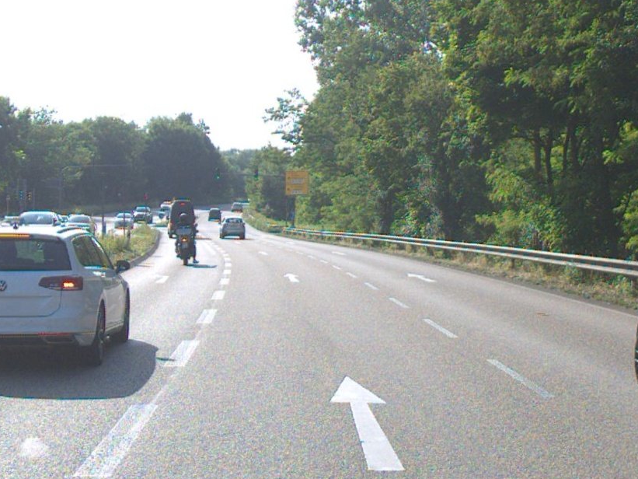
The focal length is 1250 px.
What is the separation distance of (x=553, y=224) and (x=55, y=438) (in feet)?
103

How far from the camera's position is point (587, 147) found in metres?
38.4

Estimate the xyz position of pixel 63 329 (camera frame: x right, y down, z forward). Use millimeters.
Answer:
(-2474, 825, 12131)

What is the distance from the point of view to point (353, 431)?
9430 millimetres

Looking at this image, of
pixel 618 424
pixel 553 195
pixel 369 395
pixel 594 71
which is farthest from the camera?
pixel 553 195

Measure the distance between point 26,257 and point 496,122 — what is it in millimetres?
30277

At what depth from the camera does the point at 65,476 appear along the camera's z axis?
7661 mm

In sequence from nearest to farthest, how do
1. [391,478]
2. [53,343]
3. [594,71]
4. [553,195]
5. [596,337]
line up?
[391,478], [53,343], [596,337], [594,71], [553,195]

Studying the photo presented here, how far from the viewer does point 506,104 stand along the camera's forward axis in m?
37.1

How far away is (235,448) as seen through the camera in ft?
28.8

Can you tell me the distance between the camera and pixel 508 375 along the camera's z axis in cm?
1290

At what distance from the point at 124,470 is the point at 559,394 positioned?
5.00 m

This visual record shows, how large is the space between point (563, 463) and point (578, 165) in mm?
32115

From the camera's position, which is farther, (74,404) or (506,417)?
(74,404)

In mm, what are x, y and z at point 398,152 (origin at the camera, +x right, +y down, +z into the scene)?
(4287, -4519, 67934)

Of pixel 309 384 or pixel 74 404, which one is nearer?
pixel 74 404

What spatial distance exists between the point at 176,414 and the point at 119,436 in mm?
1105

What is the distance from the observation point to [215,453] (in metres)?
8.44

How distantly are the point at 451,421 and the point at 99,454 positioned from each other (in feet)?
9.63

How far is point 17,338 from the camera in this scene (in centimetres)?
1196

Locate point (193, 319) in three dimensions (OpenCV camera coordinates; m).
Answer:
(-2.03, 1.22, 20.27)

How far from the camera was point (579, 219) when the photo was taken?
3857 cm

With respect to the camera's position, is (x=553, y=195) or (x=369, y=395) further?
(x=553, y=195)
